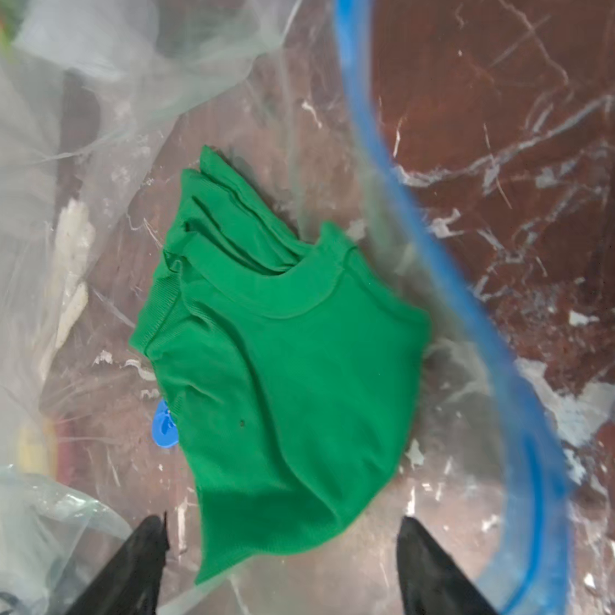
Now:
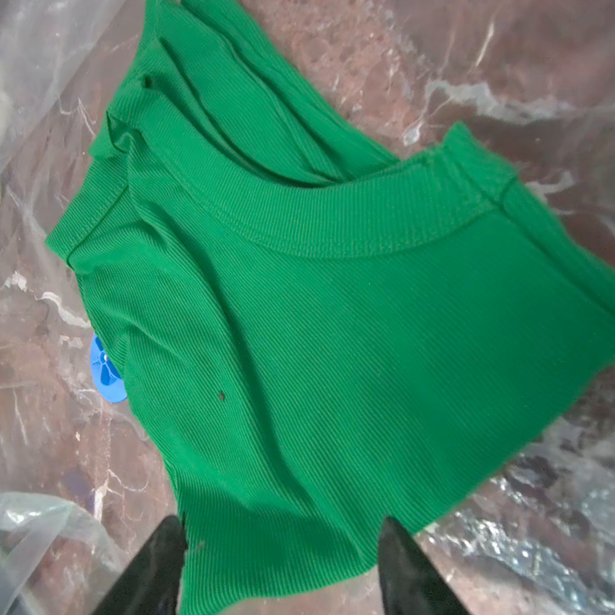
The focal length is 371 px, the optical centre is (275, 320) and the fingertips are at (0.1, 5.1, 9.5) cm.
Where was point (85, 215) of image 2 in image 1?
[153, 318]
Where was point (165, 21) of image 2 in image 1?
[193, 185]
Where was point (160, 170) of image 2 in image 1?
[200, 279]
